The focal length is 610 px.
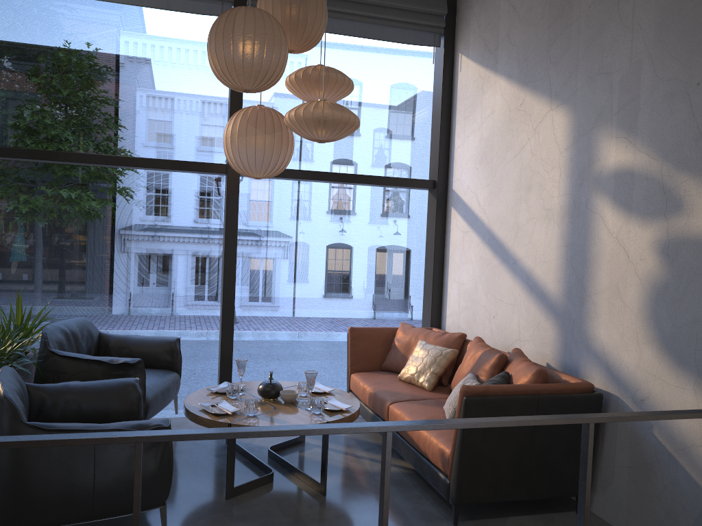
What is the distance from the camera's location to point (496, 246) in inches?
178

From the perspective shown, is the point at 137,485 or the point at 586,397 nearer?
the point at 137,485

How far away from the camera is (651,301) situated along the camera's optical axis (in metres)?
3.02

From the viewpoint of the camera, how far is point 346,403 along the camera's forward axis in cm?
385

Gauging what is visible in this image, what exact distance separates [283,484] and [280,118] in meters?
2.27

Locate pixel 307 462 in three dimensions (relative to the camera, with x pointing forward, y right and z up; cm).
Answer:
(396, -28, -130)

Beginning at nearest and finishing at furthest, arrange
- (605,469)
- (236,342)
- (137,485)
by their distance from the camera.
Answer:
(137,485) < (605,469) < (236,342)

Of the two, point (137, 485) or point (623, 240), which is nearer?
point (137, 485)

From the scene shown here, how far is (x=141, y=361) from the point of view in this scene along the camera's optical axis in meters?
3.81

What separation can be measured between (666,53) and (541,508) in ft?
8.17

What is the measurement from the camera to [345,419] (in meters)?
3.54

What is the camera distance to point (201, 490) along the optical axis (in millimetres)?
3451

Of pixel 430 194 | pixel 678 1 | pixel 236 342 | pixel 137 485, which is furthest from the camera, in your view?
pixel 430 194

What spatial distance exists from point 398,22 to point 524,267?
2463mm

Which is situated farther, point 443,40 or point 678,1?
point 443,40

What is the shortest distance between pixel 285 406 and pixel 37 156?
8.80ft

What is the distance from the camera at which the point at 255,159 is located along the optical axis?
3.85m

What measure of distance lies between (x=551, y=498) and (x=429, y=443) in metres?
0.70

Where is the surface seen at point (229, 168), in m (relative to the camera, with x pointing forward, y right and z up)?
(4.86, -0.97, 0.75)

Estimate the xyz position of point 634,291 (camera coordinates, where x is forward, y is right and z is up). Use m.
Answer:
(3.14, 1.46, -0.15)

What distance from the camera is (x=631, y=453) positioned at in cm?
311

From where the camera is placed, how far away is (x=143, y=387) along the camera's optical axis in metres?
3.82

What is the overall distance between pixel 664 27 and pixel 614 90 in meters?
0.41
